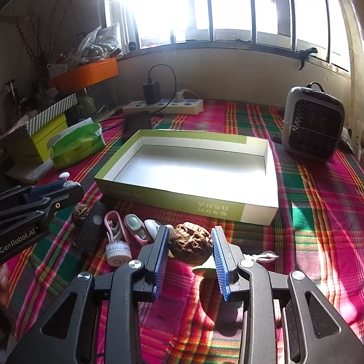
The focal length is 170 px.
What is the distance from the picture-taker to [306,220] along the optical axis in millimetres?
173

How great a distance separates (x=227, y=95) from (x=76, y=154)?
49.3 cm

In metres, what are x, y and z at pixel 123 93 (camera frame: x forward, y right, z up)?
(0.613, -0.241, 0.362)

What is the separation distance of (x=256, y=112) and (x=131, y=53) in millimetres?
500

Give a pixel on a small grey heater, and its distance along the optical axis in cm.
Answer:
(314, 129), 21.9 cm

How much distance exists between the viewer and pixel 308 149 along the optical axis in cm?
24.3

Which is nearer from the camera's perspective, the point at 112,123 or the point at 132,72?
the point at 112,123

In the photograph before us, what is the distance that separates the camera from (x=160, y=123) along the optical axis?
0.414m

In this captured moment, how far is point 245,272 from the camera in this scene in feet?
0.224

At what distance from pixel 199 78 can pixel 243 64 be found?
15.9 cm

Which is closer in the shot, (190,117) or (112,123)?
(190,117)

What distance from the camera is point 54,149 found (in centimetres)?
30.8

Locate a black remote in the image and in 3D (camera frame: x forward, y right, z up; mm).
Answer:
(90, 229), at (175, -107, -55)

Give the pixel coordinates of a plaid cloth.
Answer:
(344, 224)

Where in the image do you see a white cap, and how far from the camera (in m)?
[118,252], 0.148 m

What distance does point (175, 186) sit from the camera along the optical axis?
0.241m

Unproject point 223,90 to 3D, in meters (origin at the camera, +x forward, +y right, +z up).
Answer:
(0.518, 0.136, 0.312)

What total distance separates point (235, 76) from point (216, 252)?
565 mm

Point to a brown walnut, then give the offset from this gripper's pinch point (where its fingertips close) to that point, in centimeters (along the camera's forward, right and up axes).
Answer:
(190, 246), offset (-3.1, -0.1, 0.3)

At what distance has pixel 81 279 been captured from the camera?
61 millimetres

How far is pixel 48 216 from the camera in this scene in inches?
3.87

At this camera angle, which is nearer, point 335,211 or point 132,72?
point 335,211
